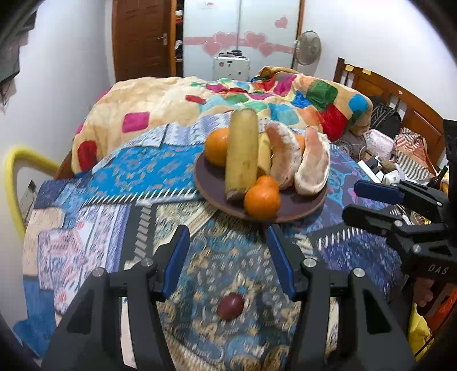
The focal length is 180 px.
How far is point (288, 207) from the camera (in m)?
0.205
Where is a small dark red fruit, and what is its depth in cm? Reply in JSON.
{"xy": [230, 305], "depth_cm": 11.8}
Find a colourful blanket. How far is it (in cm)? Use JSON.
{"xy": [200, 100], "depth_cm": 59.0}
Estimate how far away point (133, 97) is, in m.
0.528
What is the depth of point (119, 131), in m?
0.454
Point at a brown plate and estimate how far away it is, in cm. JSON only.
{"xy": [300, 213], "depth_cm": 18.6}
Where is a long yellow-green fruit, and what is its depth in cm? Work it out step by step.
Position in the image: (242, 154)
Edge pixels: (226, 153), (257, 155)
Size in the image = √((257 − 226)² + (155 − 153)²) = 31 px
True size ≈ 3.5 cm
Distance from the camera = focal length × true size / size in the image = 180 × 3.5 / 31 = 20.3 cm
